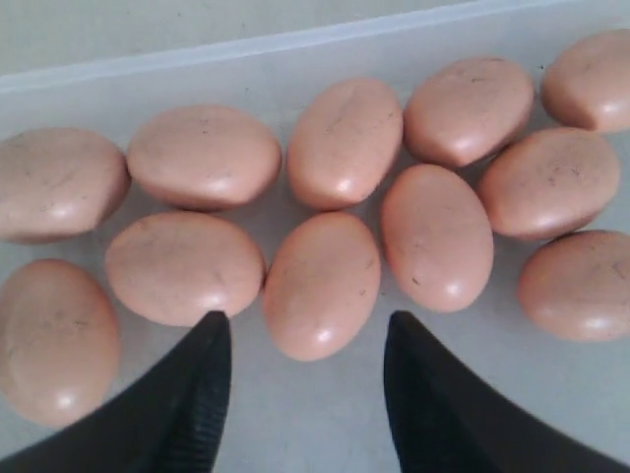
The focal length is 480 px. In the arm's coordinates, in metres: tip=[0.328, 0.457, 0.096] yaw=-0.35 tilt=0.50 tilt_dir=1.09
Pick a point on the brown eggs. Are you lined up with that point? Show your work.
Brown eggs: at (322, 286)
Where the gripper would land: (299, 329)
Offset right in the image ≈ 0.008 m
Offset up in the image ≈ 0.014 m
Image right, in the arm's axes = (cos(yaw), sin(yaw)) = (cos(-0.35), sin(-0.35)) = (0.939, -0.343)
Image up, in the arm's axes = (-sin(yaw), cos(yaw)) = (0.343, 0.939)
Move = offset right × image right + offset up × image up = 0.008 × (0.939, -0.343) + 0.014 × (0.343, 0.939) = (0.012, 0.010) m
New position = tip + move = (0.328, 0.457) + (0.012, 0.010) = (0.340, 0.467) m
Length of the move = √(0.012² + 0.010²) = 0.016 m
Lined up (within 0.02 m)? 0.016 < 0.02, so yes
